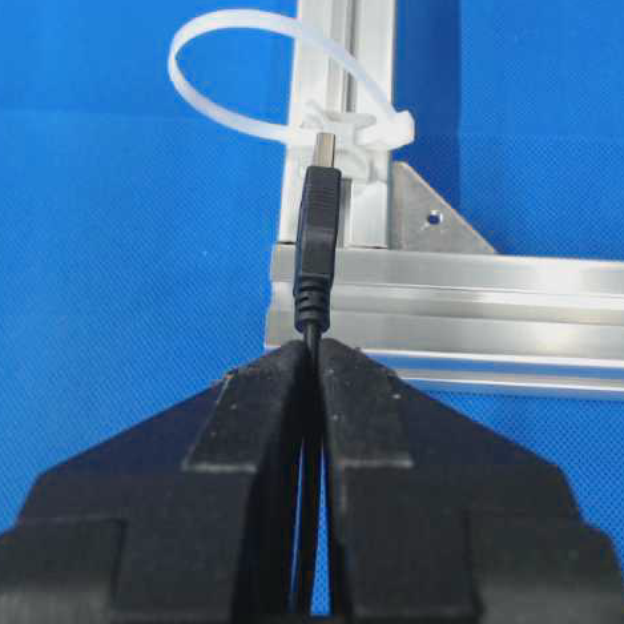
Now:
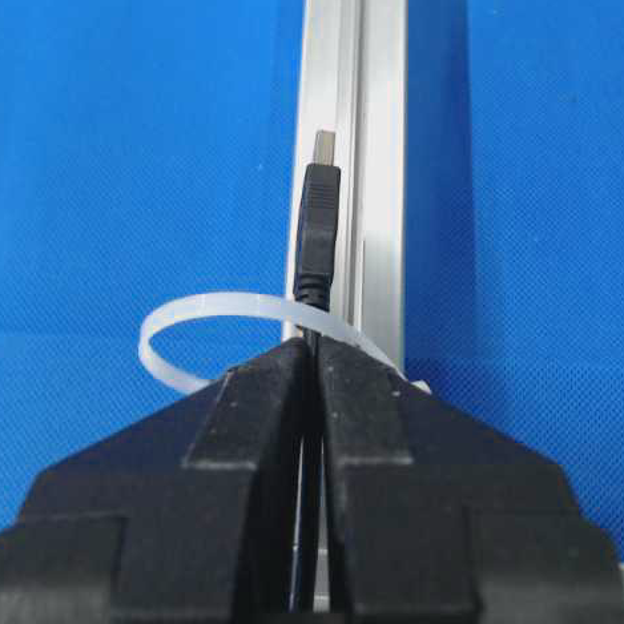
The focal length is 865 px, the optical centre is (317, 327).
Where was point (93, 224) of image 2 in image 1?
[125, 30]
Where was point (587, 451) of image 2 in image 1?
[553, 209]
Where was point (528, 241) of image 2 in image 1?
[507, 42]
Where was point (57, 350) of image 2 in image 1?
[96, 131]
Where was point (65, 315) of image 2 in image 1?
[102, 103]
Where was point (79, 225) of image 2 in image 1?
[112, 31]
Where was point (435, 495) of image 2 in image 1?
on the gripper
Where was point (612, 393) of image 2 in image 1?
[577, 163]
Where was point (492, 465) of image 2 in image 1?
on the gripper
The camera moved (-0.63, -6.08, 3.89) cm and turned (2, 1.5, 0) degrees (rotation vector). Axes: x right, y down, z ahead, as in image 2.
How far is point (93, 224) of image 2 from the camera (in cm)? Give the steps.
Same point in image 1: (125, 30)
Lens distortion: small
Corrected for the turn = (125, 30) rotated by (-2, -1.5, 0) degrees = (103, 62)
Disparity in y = 62 - 224 = -162 px
Pixels from centre = 62 - 327 = -265 px
Depth = (focal length * move down - pixels from centre * move ahead) / disparity = (865 * (-6.08) - (-265) * 3.89) / (-162) = (-5259.2 - (-1030.85)) / (-162) = -4228.35 / (-162) = 26.1 cm
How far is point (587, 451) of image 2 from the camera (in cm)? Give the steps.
Same point in image 1: (553, 209)
Lens distortion: small
Corrected for the turn = (553, 209) rotated by (-2, -1.5, 0) degrees = (528, 240)
Disparity in y = 240 - 451 = -211 px
Pixels from centre = 240 - 327 = -87 px
Depth = (focal length * move down - pixels from centre * move ahead) / disparity = (865 * (-6.08) - (-87) * 3.89) / (-211) = (-5259.2 - (-338.43)) / (-211) = -4920.77 / (-211) = 23.3 cm
